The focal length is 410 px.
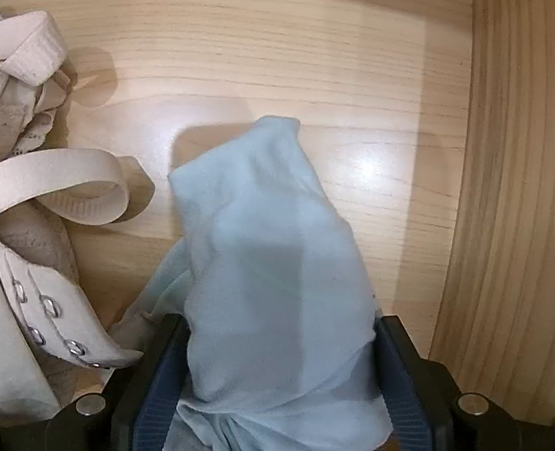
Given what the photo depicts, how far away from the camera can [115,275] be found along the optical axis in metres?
0.12

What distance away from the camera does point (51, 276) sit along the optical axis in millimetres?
74

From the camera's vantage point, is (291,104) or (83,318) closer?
(83,318)

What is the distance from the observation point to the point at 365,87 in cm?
11.3

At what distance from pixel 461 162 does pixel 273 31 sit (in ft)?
0.23

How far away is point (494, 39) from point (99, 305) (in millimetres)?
151

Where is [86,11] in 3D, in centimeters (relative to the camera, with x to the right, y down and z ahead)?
(-5.8, -6.4, 10.2)

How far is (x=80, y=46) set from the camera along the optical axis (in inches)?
4.09

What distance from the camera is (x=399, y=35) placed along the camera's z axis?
0.366ft

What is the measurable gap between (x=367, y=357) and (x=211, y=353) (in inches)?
1.54

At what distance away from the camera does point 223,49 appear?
4.26 inches

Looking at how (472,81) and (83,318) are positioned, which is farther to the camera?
(472,81)

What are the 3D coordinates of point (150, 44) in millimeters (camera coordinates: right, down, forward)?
(-36, -52, 106)

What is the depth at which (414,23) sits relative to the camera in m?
0.11

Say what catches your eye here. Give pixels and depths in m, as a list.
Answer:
- drawer floor (249, 35): 0.108 m

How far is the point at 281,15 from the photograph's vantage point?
0.11 meters

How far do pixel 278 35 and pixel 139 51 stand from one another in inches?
1.59
